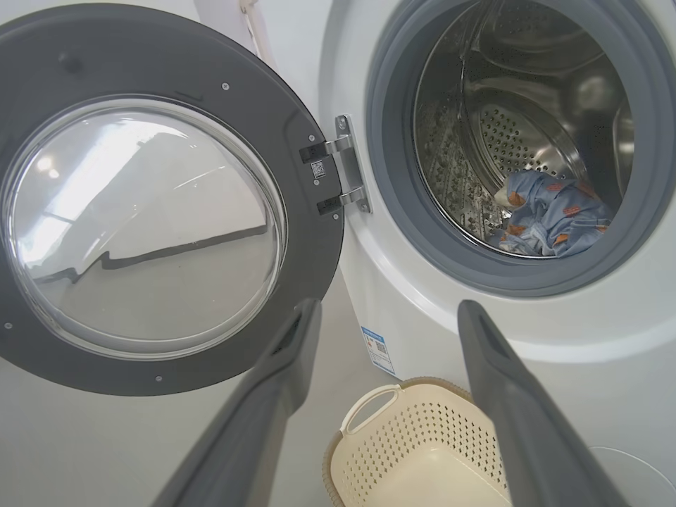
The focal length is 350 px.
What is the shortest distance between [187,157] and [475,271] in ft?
1.189

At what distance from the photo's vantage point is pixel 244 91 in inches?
15.71

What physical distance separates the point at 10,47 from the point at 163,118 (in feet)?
0.442

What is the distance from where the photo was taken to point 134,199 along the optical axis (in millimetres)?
379

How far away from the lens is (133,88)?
14.27 inches

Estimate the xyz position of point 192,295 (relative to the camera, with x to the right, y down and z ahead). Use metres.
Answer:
(-0.173, 0.050, 0.429)

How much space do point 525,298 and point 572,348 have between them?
0.073m

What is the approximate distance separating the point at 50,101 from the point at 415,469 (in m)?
0.663

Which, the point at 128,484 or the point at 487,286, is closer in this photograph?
the point at 487,286

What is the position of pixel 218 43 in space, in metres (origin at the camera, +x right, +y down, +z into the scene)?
(-0.128, -0.226, 0.376)

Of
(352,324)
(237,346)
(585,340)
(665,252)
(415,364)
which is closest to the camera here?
(665,252)

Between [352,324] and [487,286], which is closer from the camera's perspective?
[487,286]

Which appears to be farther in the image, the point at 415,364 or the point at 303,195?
the point at 415,364

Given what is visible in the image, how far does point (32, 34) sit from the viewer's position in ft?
1.060

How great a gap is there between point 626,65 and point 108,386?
2.027ft

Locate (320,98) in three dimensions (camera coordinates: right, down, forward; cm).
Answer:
(-2.4, -20.4, 45.3)

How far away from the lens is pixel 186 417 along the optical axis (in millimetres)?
772

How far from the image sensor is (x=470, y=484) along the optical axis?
1.610ft

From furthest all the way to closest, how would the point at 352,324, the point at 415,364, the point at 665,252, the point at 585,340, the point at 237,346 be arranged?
the point at 352,324, the point at 415,364, the point at 237,346, the point at 585,340, the point at 665,252

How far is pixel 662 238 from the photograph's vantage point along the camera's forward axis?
0.246 m

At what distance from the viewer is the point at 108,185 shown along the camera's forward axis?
1.213ft

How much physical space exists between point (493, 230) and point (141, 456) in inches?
31.70

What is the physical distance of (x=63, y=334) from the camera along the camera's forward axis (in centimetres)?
39.7
